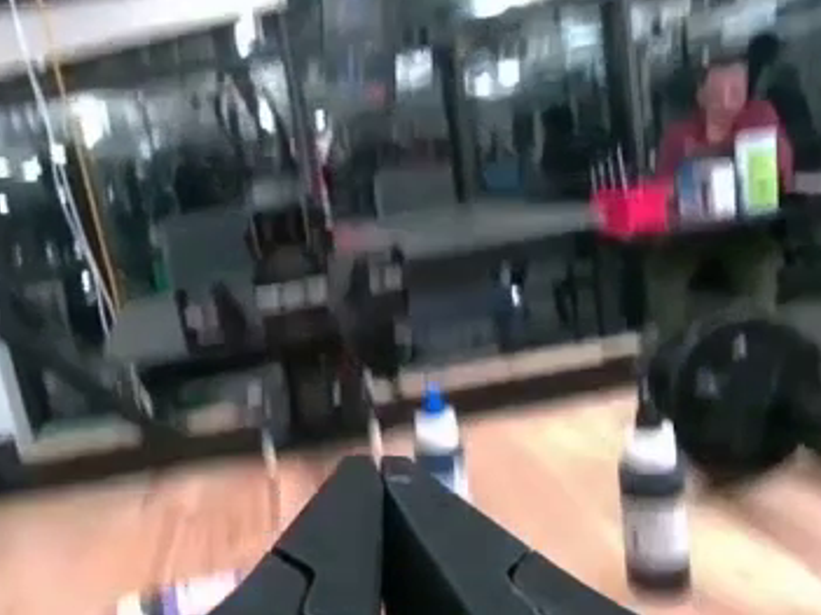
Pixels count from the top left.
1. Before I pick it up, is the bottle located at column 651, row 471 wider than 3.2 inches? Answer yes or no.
no
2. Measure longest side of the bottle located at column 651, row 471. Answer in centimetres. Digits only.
12.0
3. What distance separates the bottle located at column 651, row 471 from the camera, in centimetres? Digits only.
41.8
